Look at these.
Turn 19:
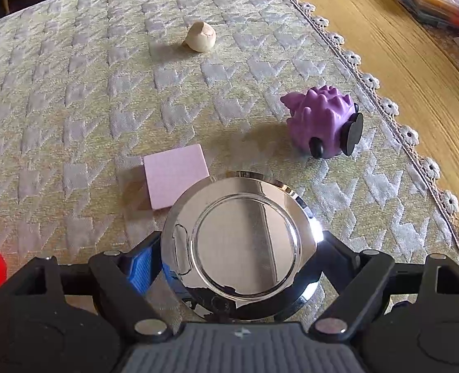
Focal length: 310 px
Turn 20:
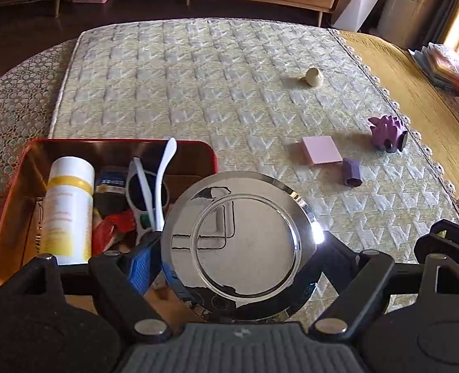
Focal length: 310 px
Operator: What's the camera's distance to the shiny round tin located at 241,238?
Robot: 5.0 inches.
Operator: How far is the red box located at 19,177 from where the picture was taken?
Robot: The depth is 9.1 inches.
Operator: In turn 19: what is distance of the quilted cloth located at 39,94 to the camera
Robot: It's about 9.9 inches away.
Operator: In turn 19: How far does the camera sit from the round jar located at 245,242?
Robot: Somewhere near 4.9 inches.
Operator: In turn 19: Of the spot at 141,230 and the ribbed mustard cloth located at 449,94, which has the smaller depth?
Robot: Closer: the spot at 141,230
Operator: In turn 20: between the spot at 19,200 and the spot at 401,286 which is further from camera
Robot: The spot at 19,200 sits farther back.
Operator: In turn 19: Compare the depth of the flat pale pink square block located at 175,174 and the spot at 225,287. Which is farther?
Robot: The more distant is the flat pale pink square block located at 175,174.
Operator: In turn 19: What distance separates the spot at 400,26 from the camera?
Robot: I'd estimate 13.1 inches.
